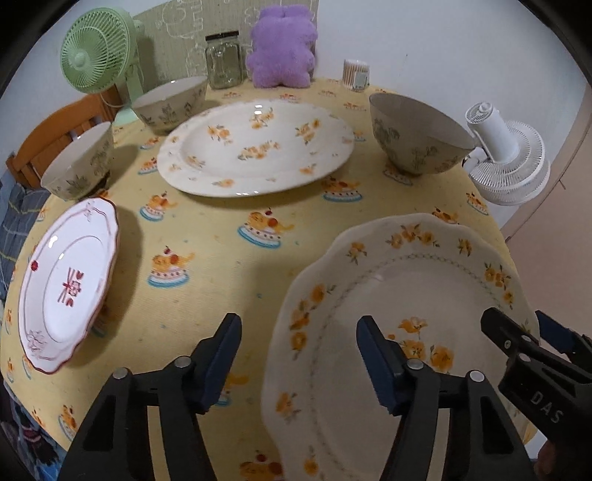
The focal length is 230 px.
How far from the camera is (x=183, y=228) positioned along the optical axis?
17.5 cm

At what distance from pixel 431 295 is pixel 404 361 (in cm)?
8.8

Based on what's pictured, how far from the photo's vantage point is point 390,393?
6.6 cm

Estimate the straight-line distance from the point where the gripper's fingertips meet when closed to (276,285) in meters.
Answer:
0.032

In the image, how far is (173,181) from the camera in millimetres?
160

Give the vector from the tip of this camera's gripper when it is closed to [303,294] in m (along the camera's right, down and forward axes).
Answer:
(0.003, -0.016, -0.015)

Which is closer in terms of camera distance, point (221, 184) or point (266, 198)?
point (221, 184)

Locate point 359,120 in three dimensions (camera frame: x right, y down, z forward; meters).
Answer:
(0.092, -0.209, 0.291)

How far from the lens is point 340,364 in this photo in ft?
0.379

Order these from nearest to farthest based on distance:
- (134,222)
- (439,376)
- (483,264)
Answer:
(439,376)
(483,264)
(134,222)

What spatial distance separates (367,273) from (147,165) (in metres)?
0.285

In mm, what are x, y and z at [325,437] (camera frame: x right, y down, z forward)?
(14, 94, 92)

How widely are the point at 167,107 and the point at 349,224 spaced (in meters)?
0.272

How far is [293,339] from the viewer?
0.107 m

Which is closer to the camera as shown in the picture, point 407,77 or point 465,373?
point 465,373

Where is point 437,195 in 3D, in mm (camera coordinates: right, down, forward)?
(155, -70, 213)

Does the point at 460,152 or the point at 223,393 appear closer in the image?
the point at 223,393

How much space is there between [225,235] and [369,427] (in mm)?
169

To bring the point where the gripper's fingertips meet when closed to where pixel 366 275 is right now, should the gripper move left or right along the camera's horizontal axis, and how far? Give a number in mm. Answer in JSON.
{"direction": "right", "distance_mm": 43}

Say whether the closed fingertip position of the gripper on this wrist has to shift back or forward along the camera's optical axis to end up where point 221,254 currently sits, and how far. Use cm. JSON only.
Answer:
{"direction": "forward", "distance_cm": 3.3}

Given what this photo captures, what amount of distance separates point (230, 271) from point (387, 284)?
10.8 centimetres

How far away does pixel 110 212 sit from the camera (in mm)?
145

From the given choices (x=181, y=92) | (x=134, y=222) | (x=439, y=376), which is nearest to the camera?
(x=439, y=376)

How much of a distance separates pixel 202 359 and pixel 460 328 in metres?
0.166

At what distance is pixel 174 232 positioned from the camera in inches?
6.80

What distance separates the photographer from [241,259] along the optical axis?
162mm

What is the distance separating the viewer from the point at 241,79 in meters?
0.376
